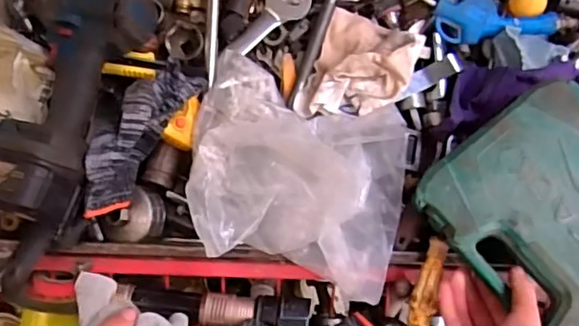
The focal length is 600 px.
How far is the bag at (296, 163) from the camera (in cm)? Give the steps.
Opposite edges: (192, 145), (400, 209)
Physical size: about 22.2 cm
Size in the image = sqrt((400 - 192)^2 + (209 - 145)^2) = 218 px
Distance from the camera = focal length * physical size / size in the image = 600 * 22.2 / 218 = 61.1 cm
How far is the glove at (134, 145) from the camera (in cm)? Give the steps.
Opposite edges: (180, 67), (83, 214)
Physical size: about 17.7 cm
Size in the image = sqrt((180 - 83)^2 + (214 - 67)^2) = 176 px
Distance from the camera = focal length * physical size / size in the image = 600 * 17.7 / 176 = 60.3 cm
